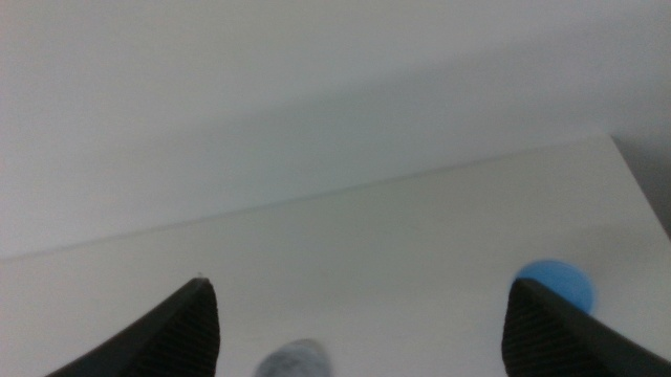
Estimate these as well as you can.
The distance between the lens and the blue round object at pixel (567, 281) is 43 centimeters.
